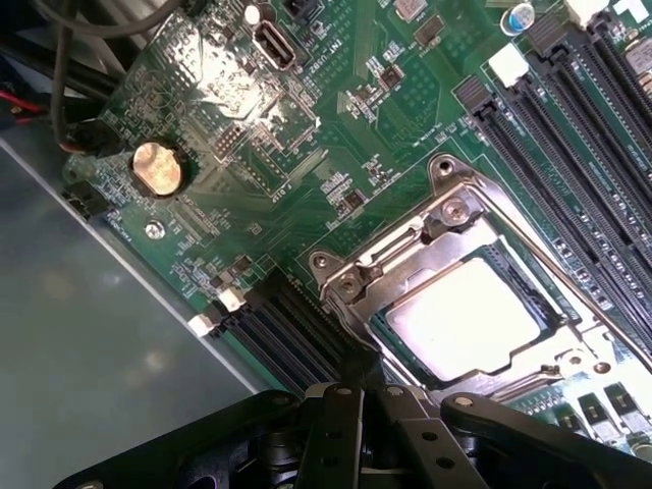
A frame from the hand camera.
**Question:** Tell me how far into the scene the coin battery at (x=158, y=168) sits, measured from the camera. (in cm)
**Answer:** Its depth is about 14.6 cm.

**Question:** Tell me how far into the scene the cpu cover at (x=448, y=218) sits, measured from the camera. (in cm)
**Answer:** Its depth is about 12.8 cm.

**Question:** Tell me how far into the scene point (x=137, y=77) sits, measured from the camera. (in cm)
**Answer:** Its depth is about 13.9 cm.

